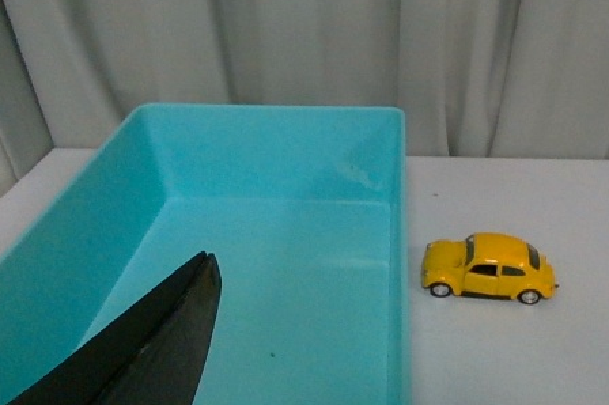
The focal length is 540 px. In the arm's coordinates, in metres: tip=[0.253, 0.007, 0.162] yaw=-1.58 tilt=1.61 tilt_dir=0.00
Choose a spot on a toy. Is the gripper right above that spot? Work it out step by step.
Toy: pixel (490, 269)
Where the gripper would land: below the image
Error right in the image ≈ 0.075 m
Error up in the image ≈ 0.227 m
Image right, in the arm's axes = (cos(yaw), sin(yaw)) = (cos(-1.58), sin(-1.58)) = (-0.009, -1.000)
Image up, in the arm's axes = (-sin(yaw), cos(yaw)) = (1.000, -0.009)
Move = error right * image right + error up * image up = 0.075 * (-0.009, -1.000) + 0.227 * (1.000, -0.009) = (0.226, -0.077) m
Goal = tip + move = (0.253, 0.007) + (0.226, -0.077) = (0.479, -0.070) m
Length of the move = sqrt(0.226^2 + (-0.077)^2) = 0.239 m
Lined up (within 0.02 m)? 0.239 >= 0.02, so no
